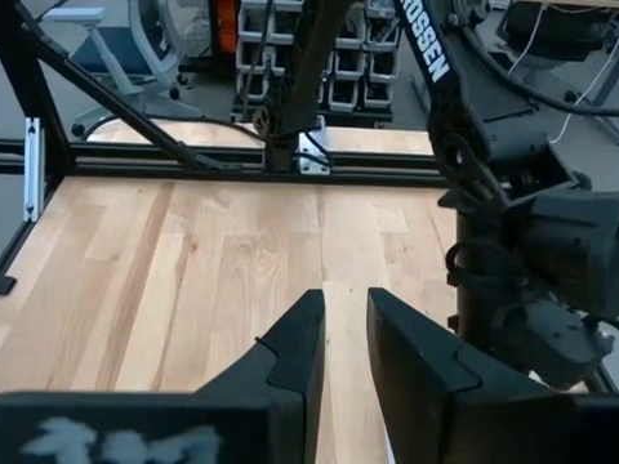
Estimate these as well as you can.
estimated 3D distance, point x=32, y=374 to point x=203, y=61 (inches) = 97.7
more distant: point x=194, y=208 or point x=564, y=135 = point x=564, y=135
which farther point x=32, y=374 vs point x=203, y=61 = point x=203, y=61
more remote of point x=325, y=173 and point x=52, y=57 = point x=325, y=173
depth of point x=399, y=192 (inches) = 28.4
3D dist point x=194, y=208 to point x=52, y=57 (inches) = 10.8
